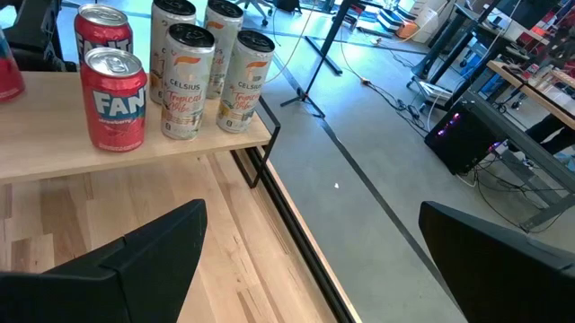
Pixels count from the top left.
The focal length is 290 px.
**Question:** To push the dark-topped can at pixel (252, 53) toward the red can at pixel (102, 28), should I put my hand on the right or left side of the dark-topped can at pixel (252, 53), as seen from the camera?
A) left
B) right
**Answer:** B) right

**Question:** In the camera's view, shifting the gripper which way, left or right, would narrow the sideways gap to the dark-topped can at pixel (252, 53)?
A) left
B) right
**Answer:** A) left

